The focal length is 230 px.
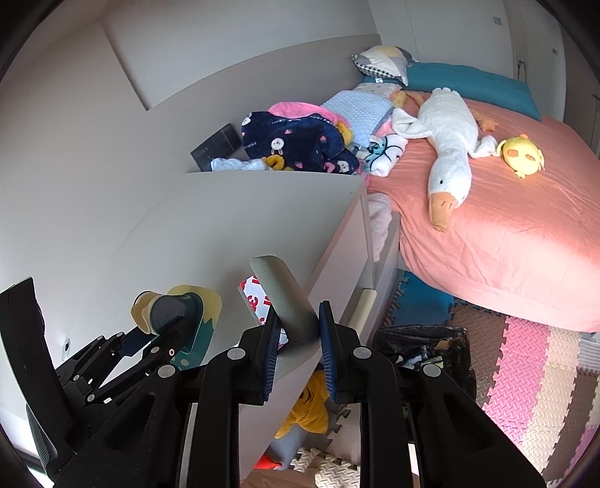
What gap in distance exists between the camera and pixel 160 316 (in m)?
0.147

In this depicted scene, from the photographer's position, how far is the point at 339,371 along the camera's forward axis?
72 mm

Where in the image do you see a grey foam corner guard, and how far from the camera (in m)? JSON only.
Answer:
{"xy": [284, 295], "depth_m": 0.111}

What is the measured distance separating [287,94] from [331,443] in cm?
137.7

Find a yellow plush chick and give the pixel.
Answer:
[524,150]

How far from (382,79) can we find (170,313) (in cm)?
181.3

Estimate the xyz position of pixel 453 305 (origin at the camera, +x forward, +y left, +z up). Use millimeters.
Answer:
(815, -659, -228)

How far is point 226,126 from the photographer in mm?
613

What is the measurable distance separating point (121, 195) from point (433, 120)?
104.3 centimetres

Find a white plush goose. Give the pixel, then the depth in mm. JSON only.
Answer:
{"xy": [446, 150], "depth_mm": 592}

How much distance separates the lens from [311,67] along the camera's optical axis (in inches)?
33.35

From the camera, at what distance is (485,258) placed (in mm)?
560

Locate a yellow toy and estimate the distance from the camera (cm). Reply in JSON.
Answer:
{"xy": [311, 409], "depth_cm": 69.2}

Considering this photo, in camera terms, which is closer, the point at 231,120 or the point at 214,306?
the point at 214,306

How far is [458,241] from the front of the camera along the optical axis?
1.925ft

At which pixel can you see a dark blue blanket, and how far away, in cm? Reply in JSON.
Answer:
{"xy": [296, 146], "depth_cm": 51.7}

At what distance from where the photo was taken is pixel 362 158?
2.305 ft

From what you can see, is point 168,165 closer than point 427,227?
Yes

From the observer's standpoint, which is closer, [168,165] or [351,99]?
[168,165]

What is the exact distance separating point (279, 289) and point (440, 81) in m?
1.795

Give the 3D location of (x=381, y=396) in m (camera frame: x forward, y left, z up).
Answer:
(0.055, -0.024, -0.042)

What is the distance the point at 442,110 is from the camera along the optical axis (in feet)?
2.124

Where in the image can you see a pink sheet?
(506, 244)
